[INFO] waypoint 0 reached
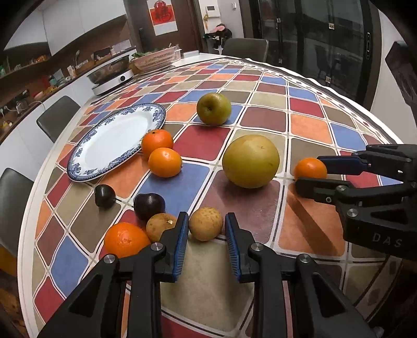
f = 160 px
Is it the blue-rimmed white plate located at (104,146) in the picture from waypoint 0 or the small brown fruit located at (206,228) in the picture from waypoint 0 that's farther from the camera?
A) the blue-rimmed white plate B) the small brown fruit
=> A
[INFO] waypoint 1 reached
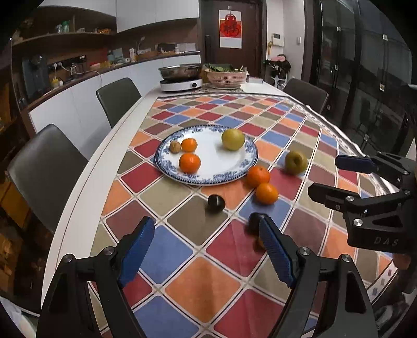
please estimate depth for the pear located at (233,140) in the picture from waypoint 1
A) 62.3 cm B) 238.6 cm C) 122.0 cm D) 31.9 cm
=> D
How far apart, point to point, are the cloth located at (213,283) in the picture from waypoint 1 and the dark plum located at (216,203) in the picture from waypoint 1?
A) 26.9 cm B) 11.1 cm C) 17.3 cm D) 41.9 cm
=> B
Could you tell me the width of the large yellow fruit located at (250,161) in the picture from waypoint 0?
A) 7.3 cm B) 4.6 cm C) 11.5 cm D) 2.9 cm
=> B
